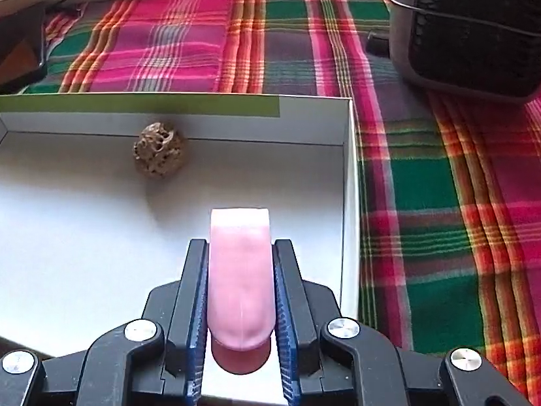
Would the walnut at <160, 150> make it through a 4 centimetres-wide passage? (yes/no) Yes.
